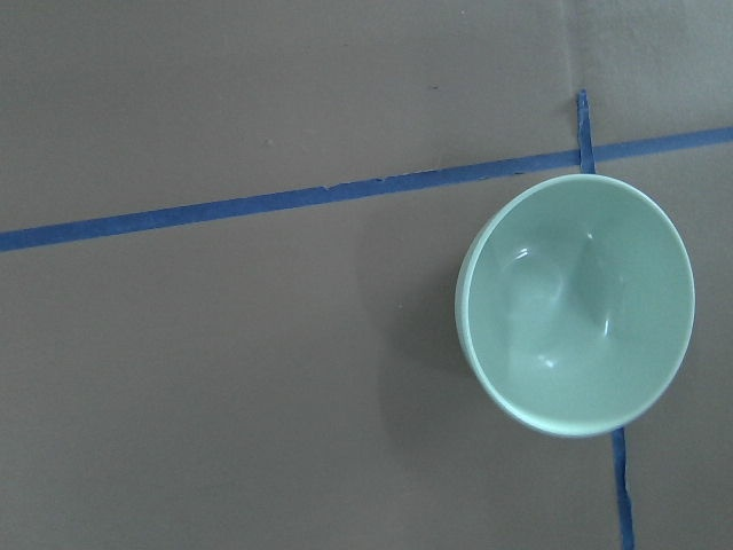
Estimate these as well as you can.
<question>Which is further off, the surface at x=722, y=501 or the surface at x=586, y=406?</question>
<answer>The surface at x=722, y=501.</answer>
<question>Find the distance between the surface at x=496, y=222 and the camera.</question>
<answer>0.265 m.</answer>
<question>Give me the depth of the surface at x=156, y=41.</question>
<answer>0.281 m.</answer>
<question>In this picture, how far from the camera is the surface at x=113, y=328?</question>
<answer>0.285 m.</answer>
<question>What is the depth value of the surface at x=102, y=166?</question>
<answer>0.279 m.</answer>
